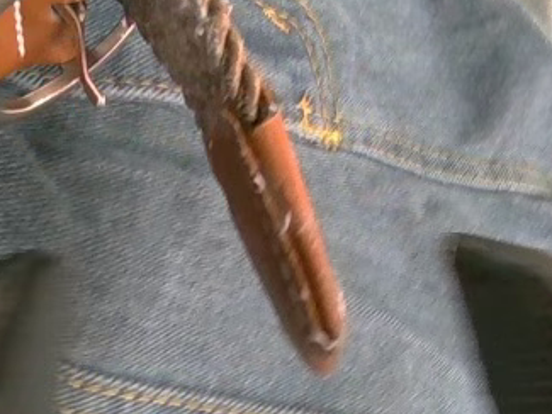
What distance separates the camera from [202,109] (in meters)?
0.092

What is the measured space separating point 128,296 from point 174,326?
0.014 m

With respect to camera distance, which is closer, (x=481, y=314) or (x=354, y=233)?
(x=481, y=314)

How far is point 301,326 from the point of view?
8.8cm

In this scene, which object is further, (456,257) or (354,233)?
(354,233)

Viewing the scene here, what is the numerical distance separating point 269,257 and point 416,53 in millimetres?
167

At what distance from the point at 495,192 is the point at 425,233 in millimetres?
38

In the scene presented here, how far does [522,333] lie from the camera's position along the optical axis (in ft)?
0.275

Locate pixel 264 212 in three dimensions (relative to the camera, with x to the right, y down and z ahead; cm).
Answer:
(-0.2, 0.1, 8.6)

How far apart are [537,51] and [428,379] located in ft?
0.422

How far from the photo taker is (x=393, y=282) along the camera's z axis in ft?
0.658

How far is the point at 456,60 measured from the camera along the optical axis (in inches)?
9.71

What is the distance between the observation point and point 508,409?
87mm

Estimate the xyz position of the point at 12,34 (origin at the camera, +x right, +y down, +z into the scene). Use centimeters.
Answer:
(-3.6, -2.3, 8.8)

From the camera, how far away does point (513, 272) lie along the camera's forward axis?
0.287 ft

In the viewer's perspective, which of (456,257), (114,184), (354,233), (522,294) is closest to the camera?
(522,294)

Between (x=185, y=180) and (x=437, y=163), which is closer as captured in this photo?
(x=185, y=180)

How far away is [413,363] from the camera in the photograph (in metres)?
0.200

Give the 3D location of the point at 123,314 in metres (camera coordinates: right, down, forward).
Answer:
(-0.033, 0.024, 0.142)

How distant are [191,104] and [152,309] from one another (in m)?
0.066

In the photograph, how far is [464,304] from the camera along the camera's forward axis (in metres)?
0.102

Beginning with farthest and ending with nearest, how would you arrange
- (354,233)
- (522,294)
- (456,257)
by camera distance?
1. (354,233)
2. (456,257)
3. (522,294)

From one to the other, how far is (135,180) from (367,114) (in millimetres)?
89
